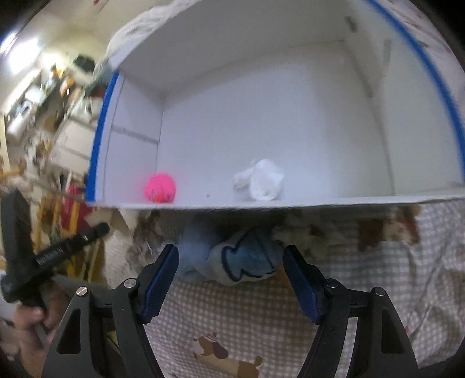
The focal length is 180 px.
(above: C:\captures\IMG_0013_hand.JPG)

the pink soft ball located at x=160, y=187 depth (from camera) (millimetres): 234
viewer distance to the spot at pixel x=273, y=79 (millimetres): 186
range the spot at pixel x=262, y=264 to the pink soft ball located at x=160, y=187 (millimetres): 175
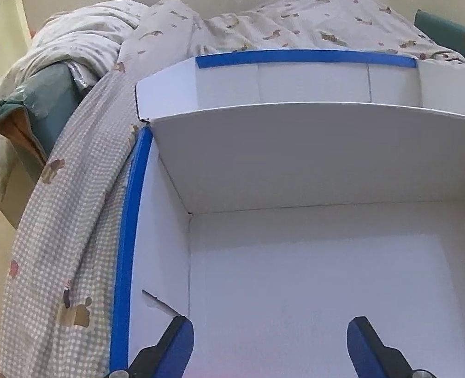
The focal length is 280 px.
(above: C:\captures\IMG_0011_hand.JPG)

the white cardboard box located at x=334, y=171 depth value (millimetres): 234
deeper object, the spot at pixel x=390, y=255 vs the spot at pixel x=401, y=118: spot at pixel x=390, y=255
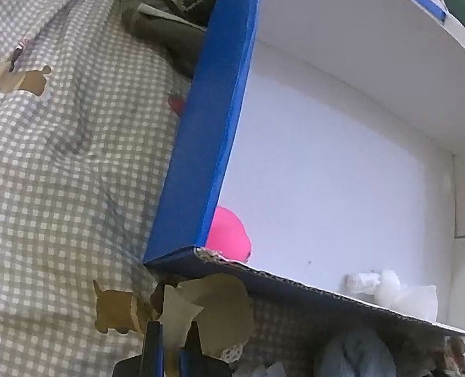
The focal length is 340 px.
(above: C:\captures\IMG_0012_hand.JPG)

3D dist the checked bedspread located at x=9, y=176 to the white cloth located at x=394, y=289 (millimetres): 302
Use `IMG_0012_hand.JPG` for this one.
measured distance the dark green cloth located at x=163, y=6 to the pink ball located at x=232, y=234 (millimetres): 245
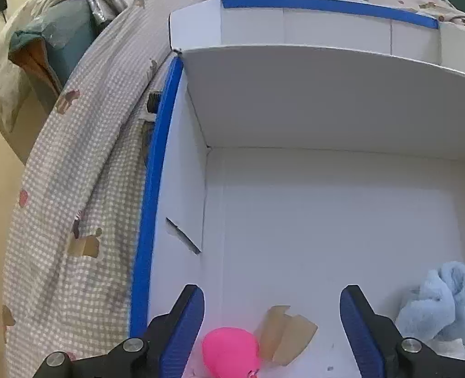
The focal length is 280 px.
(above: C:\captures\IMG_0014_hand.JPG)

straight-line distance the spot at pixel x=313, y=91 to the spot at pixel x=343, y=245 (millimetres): 134
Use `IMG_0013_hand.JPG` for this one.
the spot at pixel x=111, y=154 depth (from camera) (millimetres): 206
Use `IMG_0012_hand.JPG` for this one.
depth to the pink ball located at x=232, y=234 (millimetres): 199
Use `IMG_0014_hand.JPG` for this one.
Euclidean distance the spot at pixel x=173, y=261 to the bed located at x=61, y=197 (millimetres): 220
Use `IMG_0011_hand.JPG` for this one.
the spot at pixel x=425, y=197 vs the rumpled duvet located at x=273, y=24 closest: spot at pixel x=425, y=197
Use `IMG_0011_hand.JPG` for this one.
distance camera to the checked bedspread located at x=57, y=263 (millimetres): 292
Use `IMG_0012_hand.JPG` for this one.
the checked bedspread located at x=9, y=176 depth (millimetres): 188
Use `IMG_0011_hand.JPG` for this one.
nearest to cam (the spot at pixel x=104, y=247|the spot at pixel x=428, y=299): spot at pixel x=428, y=299
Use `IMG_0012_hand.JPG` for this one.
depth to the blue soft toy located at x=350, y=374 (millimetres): 177
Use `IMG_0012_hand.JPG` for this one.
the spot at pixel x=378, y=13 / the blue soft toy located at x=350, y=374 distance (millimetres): 265
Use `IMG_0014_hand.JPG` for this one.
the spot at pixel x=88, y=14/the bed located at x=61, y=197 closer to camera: bed located at x=61, y=197
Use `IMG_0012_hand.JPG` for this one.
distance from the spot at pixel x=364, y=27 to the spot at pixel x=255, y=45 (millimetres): 102
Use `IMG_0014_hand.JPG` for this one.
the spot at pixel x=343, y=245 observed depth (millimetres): 231
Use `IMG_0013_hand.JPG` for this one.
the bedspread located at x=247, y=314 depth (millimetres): 143
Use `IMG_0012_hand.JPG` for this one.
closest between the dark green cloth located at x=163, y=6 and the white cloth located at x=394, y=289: white cloth
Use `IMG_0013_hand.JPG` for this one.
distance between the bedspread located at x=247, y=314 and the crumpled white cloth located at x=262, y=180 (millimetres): 121
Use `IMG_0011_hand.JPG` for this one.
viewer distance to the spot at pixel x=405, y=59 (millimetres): 361
